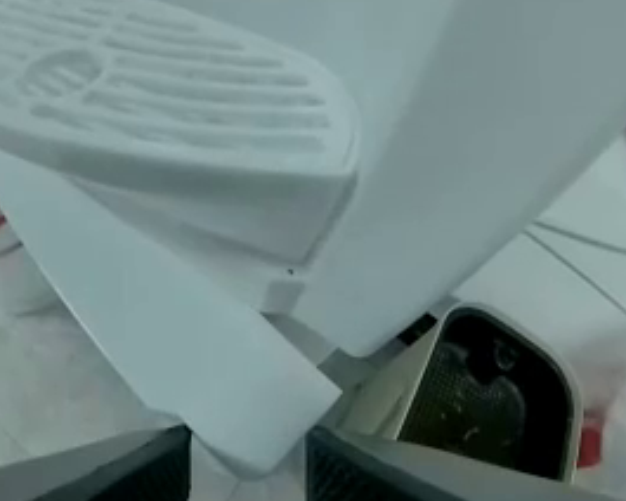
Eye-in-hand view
Along the viewing direction, how far away is the black container at 487,384? Answer in a sentence.
I'd estimate 15.5 inches.
Work out how much farther the surface at 367,372 lies from the camera than the surface at 343,490 does. Answer in a sentence.
I'd say 16.1 inches.
What's the depth to the surface at 461,426? Answer in a sentence.
The depth is 14.4 inches.
Need depth of the surface at 424,355 from the camera. Answer in a sentence.
The depth is 12.5 inches.
